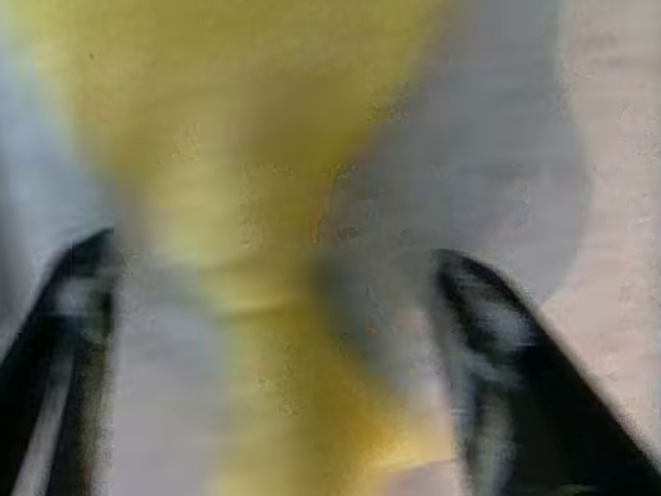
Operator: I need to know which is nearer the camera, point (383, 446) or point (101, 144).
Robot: Point (101, 144).
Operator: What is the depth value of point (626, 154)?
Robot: 141 millimeters.
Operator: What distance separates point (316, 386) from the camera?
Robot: 126 millimeters.
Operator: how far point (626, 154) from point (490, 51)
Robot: 27 millimeters.
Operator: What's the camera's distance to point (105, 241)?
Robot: 123 millimeters.
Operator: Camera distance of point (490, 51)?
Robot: 133 millimeters.
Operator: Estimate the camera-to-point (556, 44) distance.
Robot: 134 millimeters.
